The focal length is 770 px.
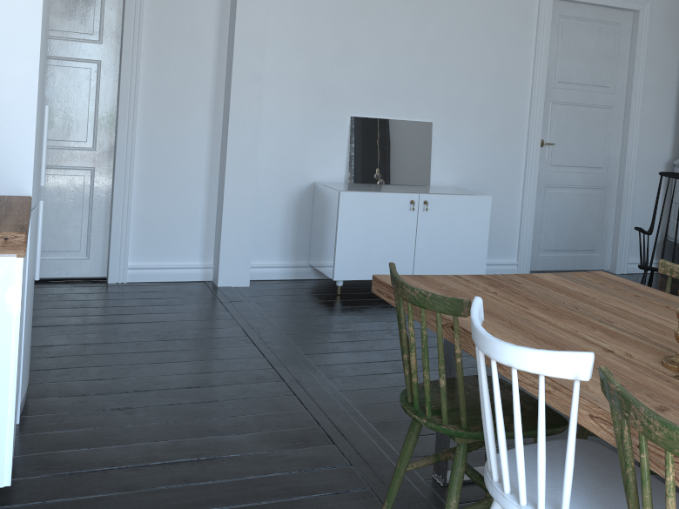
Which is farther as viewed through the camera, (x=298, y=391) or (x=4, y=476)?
(x=298, y=391)

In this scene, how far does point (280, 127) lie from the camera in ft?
18.2

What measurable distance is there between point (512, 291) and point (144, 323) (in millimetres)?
2497

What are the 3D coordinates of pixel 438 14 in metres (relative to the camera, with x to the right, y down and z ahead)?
(0.77, -1.87, 5.78)

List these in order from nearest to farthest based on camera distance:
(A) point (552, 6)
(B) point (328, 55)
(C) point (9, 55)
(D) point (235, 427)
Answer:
(C) point (9, 55) < (D) point (235, 427) < (B) point (328, 55) < (A) point (552, 6)

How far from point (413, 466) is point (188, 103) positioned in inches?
137

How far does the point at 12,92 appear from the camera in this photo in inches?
112

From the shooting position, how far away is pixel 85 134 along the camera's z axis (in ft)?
16.8

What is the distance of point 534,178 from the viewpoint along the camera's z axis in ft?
20.8

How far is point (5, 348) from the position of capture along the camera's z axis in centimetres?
227

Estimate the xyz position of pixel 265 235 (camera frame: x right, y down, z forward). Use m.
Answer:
(-0.54, -0.14, 5.66)

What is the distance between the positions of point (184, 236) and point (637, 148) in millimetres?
4017

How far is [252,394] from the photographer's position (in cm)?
355

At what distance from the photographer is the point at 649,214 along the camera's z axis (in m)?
6.90

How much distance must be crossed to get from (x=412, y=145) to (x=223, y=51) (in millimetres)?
1625

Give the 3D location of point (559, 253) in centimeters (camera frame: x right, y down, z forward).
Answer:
(192, -1, 670)

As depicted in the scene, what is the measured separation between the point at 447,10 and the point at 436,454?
417 centimetres

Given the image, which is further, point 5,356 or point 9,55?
point 9,55

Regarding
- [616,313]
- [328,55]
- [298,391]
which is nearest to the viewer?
[616,313]

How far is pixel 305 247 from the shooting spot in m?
5.79

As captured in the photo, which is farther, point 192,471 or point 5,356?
point 192,471

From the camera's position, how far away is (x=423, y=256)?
18.1ft

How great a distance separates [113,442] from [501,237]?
4.12 meters
